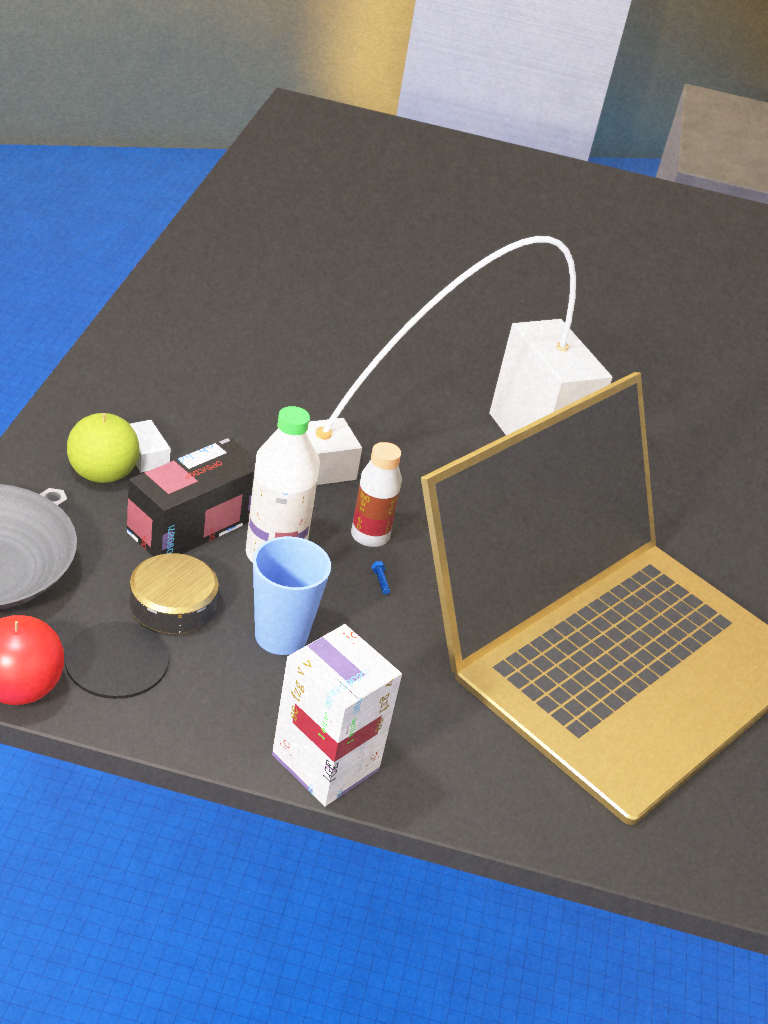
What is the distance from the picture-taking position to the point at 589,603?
1.35m

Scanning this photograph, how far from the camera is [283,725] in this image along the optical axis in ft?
3.65

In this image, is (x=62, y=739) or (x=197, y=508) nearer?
(x=62, y=739)

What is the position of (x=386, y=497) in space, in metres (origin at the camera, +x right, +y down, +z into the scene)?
(0.003, -0.015, 1.343)

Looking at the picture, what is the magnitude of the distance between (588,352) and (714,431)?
0.860 feet

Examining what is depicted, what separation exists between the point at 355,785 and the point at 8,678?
0.31 meters

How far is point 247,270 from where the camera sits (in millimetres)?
1793

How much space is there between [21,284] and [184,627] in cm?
222.5

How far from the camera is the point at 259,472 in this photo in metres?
1.27

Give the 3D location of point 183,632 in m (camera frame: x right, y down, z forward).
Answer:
(-0.193, 0.116, 1.239)

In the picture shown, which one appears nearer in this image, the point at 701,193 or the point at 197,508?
the point at 197,508

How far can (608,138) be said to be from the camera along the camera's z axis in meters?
4.37

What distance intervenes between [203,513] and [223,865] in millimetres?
905

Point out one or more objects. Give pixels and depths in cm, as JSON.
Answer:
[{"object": "box", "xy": [335, 713], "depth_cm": 104.5}, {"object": "block", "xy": [150, 446], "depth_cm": 141.5}]

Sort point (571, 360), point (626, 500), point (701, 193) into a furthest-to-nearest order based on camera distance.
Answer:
1. point (701, 193)
2. point (571, 360)
3. point (626, 500)

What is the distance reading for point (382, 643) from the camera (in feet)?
4.19

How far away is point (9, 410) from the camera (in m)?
2.83

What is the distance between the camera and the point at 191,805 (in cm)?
210.4
